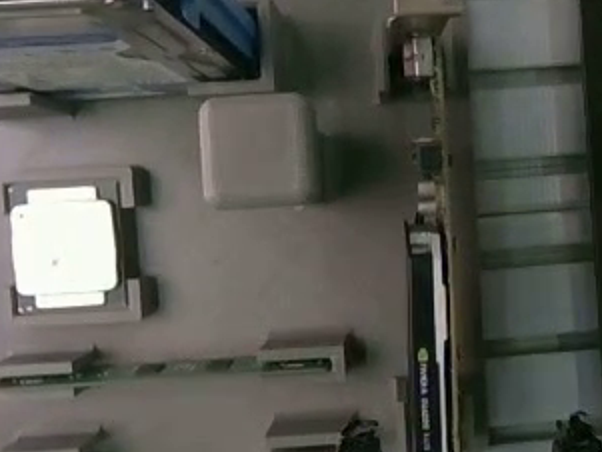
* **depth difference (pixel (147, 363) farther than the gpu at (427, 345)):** 92 mm
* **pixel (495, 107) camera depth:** 340 mm
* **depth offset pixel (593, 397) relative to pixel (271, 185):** 132 mm
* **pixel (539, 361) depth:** 342 mm
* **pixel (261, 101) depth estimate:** 206 mm
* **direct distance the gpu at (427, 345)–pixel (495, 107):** 126 mm
